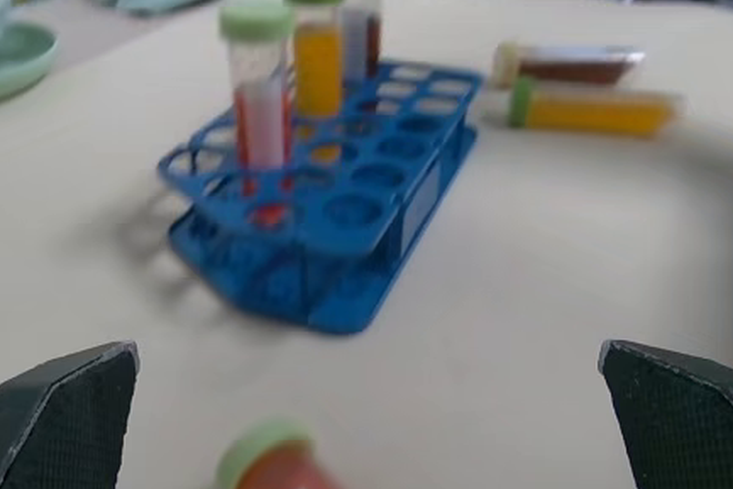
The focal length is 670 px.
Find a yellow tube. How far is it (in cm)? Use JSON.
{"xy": [640, 114], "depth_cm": 46.3}
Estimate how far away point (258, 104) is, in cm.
31.7
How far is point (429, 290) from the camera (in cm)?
32.8
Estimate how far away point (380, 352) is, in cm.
29.1
